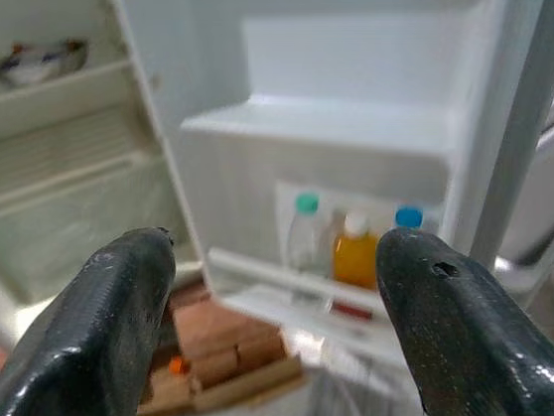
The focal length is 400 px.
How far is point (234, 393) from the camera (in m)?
0.877
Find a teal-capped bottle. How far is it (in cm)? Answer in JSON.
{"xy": [304, 231], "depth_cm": 58.8}
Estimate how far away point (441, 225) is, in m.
0.412
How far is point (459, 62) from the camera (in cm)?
35.8
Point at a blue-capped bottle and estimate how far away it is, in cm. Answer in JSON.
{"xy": [407, 216], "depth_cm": 46.8}
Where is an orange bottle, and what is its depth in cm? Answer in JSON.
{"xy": [356, 251], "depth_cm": 53.0}
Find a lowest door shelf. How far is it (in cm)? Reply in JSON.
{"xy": [298, 286], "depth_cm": 57.9}
